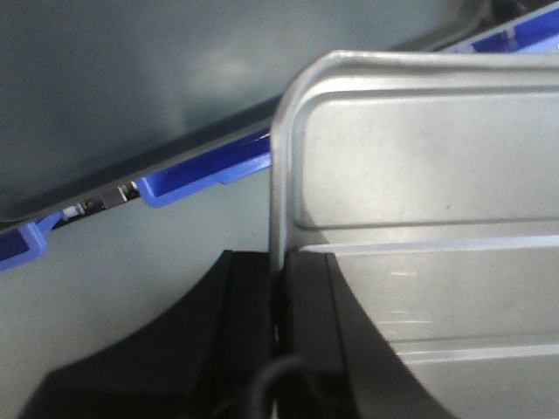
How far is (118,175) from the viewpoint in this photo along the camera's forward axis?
26.8cm

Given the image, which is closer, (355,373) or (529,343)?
(355,373)

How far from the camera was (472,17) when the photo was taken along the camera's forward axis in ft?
0.867

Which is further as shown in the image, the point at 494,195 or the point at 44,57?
the point at 44,57

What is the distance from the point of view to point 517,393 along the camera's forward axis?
0.174 meters

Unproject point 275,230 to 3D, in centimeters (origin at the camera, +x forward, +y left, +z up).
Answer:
(11.5, -0.2, -1.1)

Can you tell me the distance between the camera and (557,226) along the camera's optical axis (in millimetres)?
151

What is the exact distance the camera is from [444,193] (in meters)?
0.147

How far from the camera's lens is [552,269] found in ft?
0.516

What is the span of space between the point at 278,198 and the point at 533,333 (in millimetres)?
121

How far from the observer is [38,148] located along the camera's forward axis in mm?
258

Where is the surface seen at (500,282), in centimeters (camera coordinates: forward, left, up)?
(15.7, -8.4, -3.4)

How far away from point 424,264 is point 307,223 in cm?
4.5

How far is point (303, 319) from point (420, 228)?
0.270 ft

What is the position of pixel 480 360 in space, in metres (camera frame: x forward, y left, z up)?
(0.166, -0.081, -0.065)

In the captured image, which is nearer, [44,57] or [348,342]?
[348,342]

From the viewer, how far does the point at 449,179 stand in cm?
14.5

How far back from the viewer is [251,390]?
6.9cm

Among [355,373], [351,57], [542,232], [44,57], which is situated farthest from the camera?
[44,57]

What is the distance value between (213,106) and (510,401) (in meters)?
0.207

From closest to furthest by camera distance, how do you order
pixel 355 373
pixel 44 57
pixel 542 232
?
1. pixel 355 373
2. pixel 542 232
3. pixel 44 57

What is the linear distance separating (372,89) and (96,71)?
0.177 m
